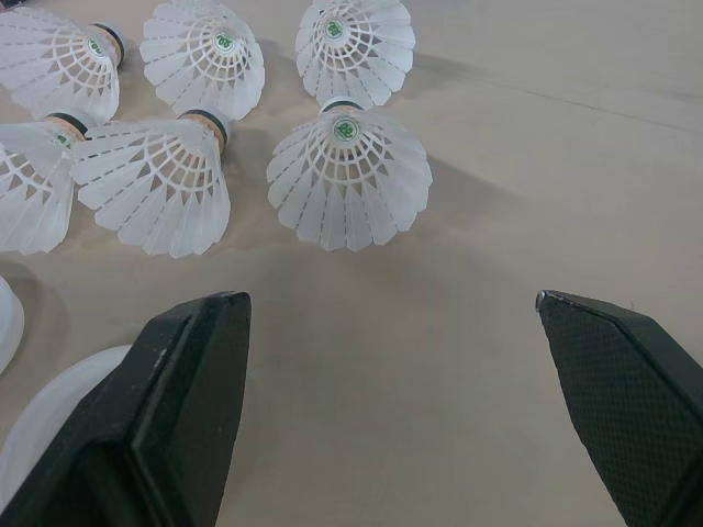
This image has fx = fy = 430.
depth difference (point (x=267, y=227) farther than point (x=579, y=338))	105 mm
depth of point (x=568, y=98)	222 mm
depth at point (x=105, y=113)	244 mm
point (x=67, y=392) depth beyond point (x=627, y=344)	79 mm
Euclidean point (x=105, y=113)–point (x=579, y=338)	266 mm
point (x=29, y=324) distance from viewpoint	171 mm
